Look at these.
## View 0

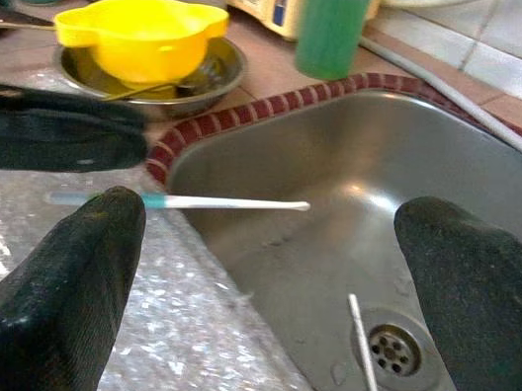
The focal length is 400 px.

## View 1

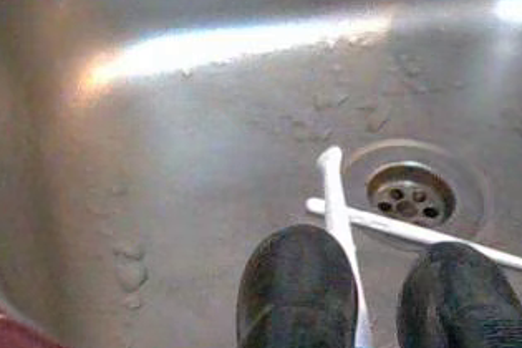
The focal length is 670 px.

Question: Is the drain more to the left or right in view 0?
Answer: right

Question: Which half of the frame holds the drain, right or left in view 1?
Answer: right

